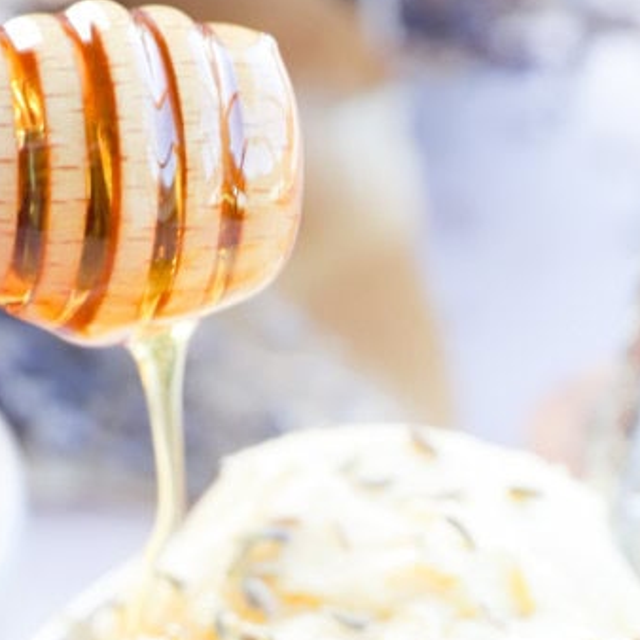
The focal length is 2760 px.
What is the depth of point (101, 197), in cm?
25.4
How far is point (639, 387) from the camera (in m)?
0.321
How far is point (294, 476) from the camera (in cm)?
30.3
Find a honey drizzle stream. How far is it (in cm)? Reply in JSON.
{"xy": [165, 444], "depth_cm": 29.6}
